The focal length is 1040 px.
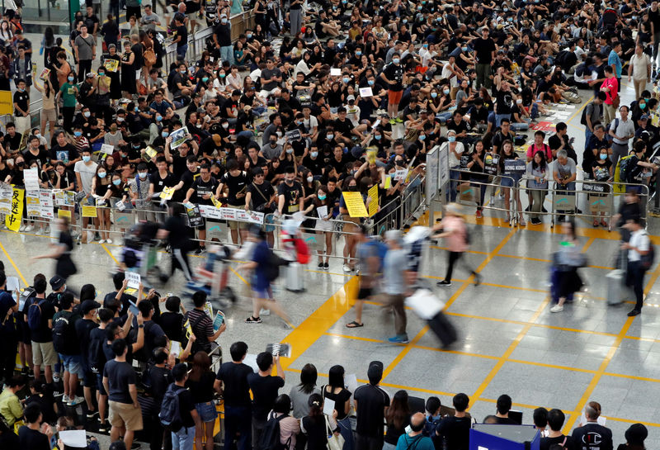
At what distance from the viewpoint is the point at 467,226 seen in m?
19.7

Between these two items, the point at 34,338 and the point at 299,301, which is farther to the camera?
the point at 299,301

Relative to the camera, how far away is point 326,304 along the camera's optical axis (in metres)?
19.0

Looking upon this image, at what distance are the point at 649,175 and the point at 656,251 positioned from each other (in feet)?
6.47

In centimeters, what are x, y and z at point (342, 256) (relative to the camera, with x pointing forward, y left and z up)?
(2075, -26, -63)

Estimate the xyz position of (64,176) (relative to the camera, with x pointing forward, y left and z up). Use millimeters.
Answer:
(21953, 5602, 1028)

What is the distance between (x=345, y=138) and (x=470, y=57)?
33.5 feet

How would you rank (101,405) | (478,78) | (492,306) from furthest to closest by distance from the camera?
(478,78) → (492,306) → (101,405)

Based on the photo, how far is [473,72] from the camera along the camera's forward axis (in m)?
32.4

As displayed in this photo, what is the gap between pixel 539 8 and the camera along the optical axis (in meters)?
39.4

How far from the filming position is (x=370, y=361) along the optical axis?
16656 mm

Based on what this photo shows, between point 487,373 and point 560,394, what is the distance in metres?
1.21

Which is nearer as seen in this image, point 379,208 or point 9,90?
point 379,208

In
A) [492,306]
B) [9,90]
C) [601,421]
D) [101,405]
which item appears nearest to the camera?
[601,421]

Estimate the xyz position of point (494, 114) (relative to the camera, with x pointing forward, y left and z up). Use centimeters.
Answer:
(2530, -401, 269)

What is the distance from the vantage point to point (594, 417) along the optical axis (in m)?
12.5

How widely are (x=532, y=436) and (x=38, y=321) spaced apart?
795 cm

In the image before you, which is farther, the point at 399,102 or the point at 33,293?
the point at 399,102

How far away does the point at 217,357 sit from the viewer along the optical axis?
49.3 ft

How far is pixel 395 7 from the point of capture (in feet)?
127

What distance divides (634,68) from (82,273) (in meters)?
16.7

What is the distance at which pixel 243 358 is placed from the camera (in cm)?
1387

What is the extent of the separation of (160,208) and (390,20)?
64.8 feet
